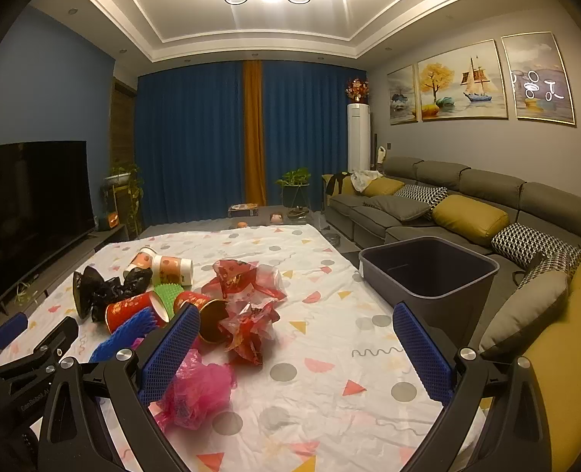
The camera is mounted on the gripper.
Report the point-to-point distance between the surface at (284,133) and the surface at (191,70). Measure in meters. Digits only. 1.84
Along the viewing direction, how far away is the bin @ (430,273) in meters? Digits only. 0.51
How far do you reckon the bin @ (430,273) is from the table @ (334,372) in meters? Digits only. 0.39
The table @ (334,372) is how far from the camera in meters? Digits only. 0.25
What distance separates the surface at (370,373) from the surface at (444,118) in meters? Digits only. 2.69
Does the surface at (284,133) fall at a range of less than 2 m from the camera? no
